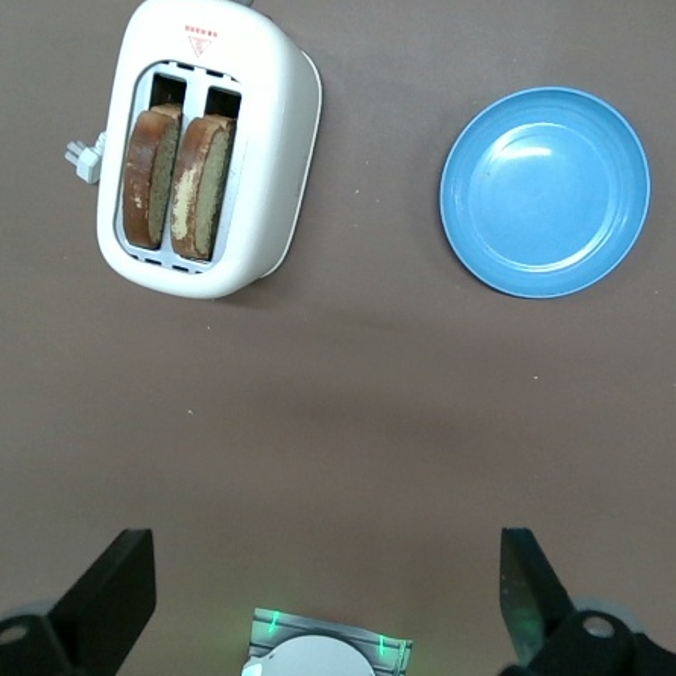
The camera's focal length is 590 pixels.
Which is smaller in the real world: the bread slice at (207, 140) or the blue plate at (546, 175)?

The bread slice.

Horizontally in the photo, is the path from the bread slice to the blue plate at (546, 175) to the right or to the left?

Right.

